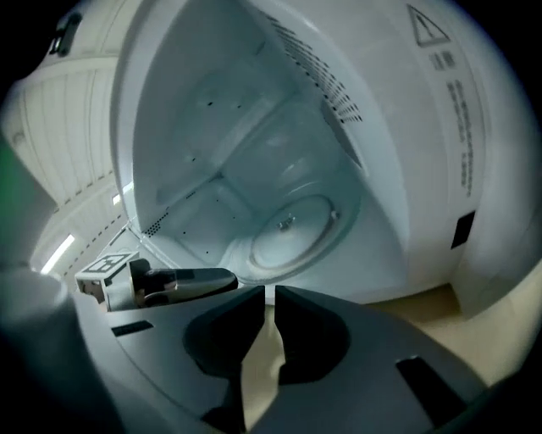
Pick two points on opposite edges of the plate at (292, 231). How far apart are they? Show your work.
True span: about 16.3 cm
Edges: (258, 267), (327, 198)
Apparent span = sqrt((327 - 258)^2 + (267 - 198)^2) = 98 px
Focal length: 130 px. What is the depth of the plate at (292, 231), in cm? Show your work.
Distance from the camera = focal length * true span / apparent span = 130 * 16.3 / 98 = 21.6 cm
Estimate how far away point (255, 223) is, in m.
0.364
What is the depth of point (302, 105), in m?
0.172
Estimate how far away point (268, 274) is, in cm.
17.6
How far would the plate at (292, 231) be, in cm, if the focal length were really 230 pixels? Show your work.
Distance from the camera = focal length * true span / apparent span = 230 * 16.3 / 98 = 38.3 cm
